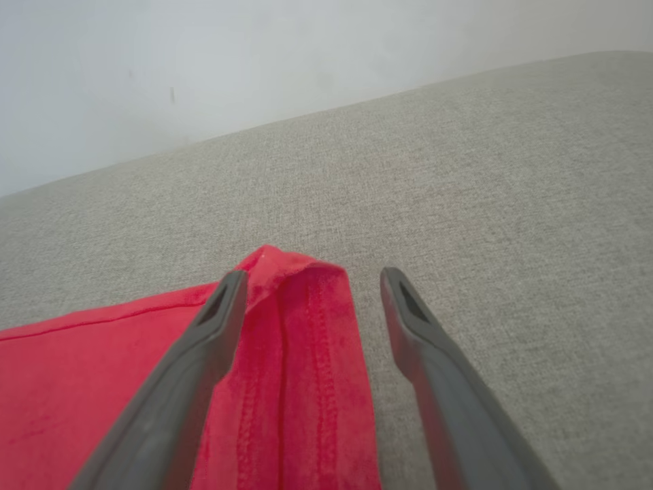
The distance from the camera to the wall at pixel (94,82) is 40 centimetres.
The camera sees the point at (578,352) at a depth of 10 centimetres.
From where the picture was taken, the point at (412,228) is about 16 centimetres away.
